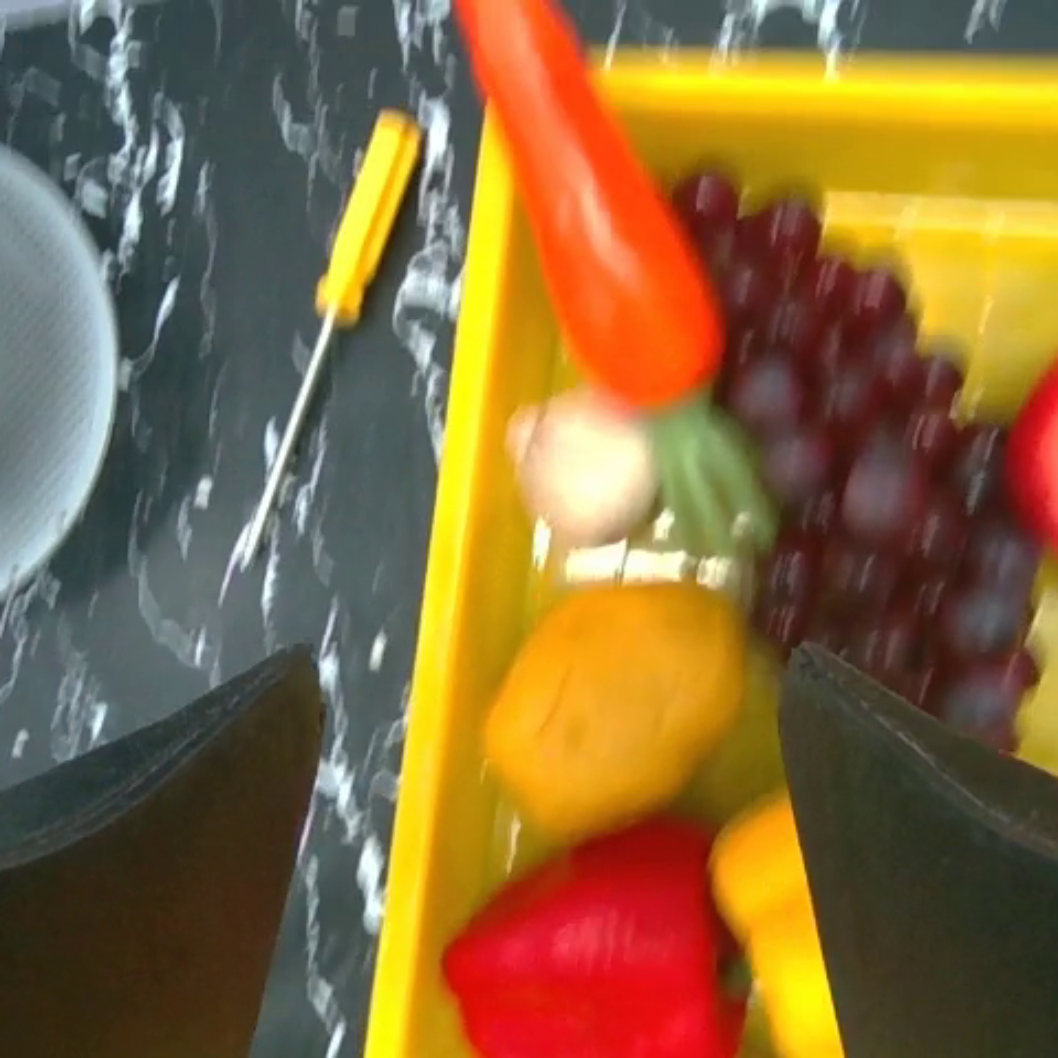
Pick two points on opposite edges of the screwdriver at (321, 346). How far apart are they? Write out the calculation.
Real size: about 17.0 cm
Edges: (241, 567), (405, 115)
Size in pixels = sqrt((405 - 241)^2 + (567 - 115)^2) = 481 px
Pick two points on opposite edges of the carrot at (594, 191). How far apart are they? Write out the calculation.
Real size: about 3.3 cm
Edges: (530, 215), (646, 172)
Size in pixels = sqrt((646 - 530)^2 + (215 - 172)^2) = 124 px
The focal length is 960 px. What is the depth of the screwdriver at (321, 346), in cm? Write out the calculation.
Distance = focal length * real size / size in pixels = 960 * 17.0 / 481 = 33.9 cm
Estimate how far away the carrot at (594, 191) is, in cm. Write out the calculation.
Distance = focal length * real size / size in pixels = 960 * 3.3 / 124 = 25.5 cm
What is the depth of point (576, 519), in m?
0.28
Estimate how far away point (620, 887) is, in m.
0.26
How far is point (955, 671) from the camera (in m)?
0.24
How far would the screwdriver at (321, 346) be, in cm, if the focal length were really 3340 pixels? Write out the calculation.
Distance = focal length * real size / size in pixels = 3340 * 17.0 / 481 = 118.0 cm
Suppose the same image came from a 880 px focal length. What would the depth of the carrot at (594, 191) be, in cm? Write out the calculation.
Distance = focal length * real size / size in pixels = 880 * 3.3 / 124 = 23.4 cm
